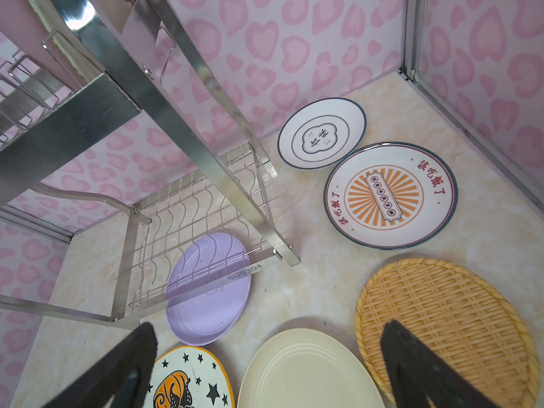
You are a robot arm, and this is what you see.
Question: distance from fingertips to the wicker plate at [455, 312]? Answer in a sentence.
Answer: From the end effector fingertips to the wicker plate at [455, 312] it is 311 mm.

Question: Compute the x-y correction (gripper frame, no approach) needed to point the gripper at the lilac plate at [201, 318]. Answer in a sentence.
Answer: The alignment correction needed for the lilac plate at [201, 318] in the gripper's frame is 121 mm to the left and 291 mm down.

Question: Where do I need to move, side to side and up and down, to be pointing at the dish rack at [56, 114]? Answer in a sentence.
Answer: Getting the TCP in line with the dish rack at [56, 114] takes 141 mm to the left and 70 mm up.

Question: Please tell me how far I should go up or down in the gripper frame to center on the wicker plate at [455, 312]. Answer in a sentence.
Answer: The up/down move of the end effector in its own frame that lines it up with the wicker plate at [455, 312] is 151 mm down.

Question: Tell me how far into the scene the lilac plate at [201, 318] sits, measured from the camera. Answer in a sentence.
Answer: The lilac plate at [201, 318] appears at a camera distance of 438 mm.

